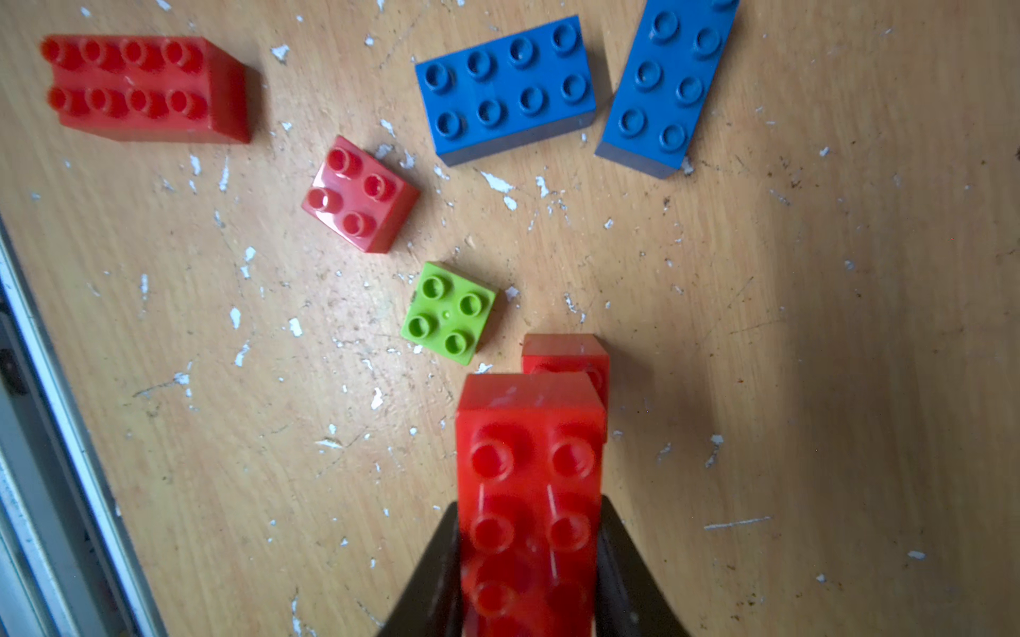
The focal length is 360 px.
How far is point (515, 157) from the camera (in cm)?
15.6
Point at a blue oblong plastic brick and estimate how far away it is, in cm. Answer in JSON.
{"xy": [508, 94], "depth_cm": 13.4}
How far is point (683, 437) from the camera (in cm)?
16.9
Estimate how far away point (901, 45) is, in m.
0.143
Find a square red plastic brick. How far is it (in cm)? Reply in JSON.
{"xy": [359, 197], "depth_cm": 14.3}
